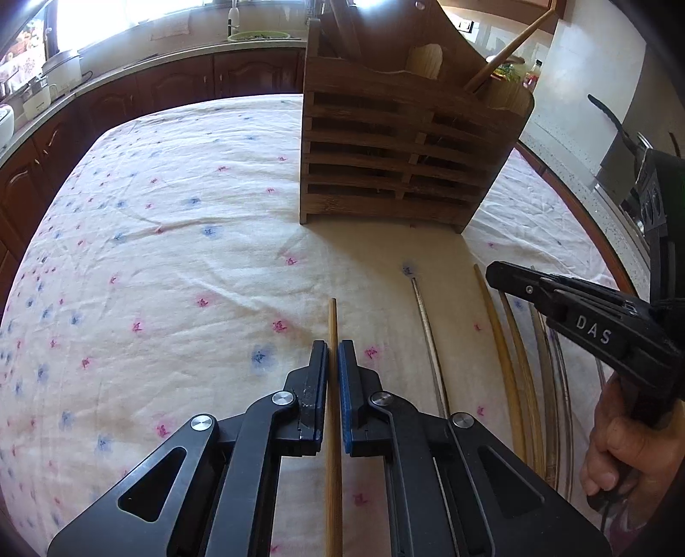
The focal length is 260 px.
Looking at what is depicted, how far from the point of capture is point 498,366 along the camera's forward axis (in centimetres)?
14.0

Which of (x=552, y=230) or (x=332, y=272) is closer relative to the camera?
(x=332, y=272)

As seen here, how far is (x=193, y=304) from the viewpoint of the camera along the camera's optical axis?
138mm

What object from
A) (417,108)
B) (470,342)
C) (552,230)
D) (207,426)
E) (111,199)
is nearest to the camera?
(207,426)

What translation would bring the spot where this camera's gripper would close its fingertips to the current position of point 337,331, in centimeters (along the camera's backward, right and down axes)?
(-0.6, 0.4, -0.9)

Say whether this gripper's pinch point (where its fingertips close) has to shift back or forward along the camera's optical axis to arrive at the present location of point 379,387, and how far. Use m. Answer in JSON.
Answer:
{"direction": "back", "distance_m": 0.041}

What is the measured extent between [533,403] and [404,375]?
100 mm

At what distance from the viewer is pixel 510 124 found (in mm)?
119

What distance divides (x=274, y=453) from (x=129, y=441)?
9.8 centimetres

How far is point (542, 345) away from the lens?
0.151 meters

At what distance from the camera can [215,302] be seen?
0.464 ft

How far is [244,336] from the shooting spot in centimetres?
13.3

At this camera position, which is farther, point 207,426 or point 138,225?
point 138,225

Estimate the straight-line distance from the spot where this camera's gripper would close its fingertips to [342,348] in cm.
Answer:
1.5

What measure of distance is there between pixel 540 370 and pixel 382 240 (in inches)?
6.16

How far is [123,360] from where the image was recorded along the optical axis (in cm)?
11.1

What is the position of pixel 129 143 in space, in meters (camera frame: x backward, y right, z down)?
(-0.246, -0.274, -0.188)

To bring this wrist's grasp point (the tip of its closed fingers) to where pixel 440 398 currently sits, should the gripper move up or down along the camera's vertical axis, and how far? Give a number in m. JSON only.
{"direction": "down", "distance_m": 0.029}

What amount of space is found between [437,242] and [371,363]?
0.114m

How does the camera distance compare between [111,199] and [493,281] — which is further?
[111,199]

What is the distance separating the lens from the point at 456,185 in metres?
0.168

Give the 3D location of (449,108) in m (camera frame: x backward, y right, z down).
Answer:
(-0.116, 0.069, -0.099)

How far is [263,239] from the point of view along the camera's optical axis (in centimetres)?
17.2

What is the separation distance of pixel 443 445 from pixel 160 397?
12.8cm

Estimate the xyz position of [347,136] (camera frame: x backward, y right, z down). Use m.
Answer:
(-0.134, 0.010, -0.082)

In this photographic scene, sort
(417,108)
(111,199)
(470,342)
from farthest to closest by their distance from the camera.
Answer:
(111,199), (470,342), (417,108)
